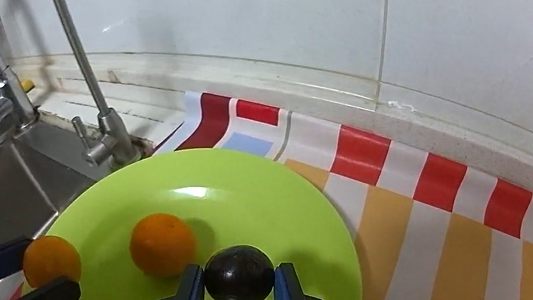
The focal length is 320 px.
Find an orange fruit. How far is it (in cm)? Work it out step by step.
Position in the image: (161, 246)
Edge pixels: (130, 240), (195, 251)
Size in pixels = √((195 − 130)² + (251 − 240)²) = 66 px
Physical size ≈ 3.9 cm
Distance from the camera = focal length × physical size / size in pixels = 320 × 3.9 / 66 = 18.9 cm
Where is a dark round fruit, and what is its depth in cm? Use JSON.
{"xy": [238, 275], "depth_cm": 11.7}
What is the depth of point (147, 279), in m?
0.194
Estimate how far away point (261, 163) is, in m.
0.229
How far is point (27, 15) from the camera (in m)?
0.383
